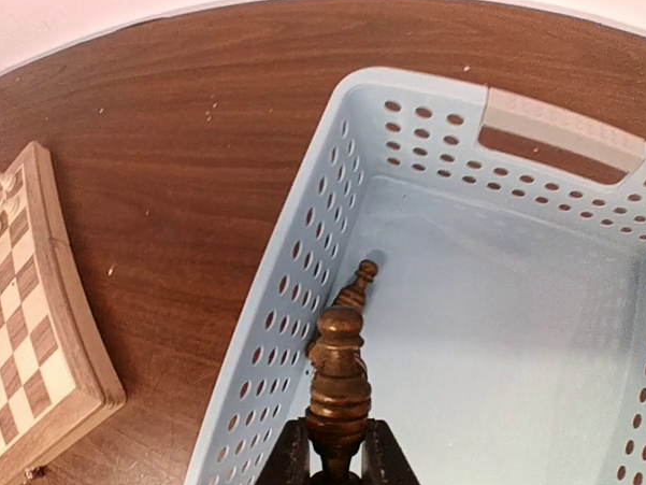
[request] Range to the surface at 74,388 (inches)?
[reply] 8 in.
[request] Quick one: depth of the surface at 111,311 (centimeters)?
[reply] 23 cm.
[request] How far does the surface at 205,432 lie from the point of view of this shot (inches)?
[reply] 5 in.
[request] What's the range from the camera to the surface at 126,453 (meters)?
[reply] 0.20 m.
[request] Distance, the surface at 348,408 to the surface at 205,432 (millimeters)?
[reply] 67 mm.
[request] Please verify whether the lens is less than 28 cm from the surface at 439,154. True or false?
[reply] True.
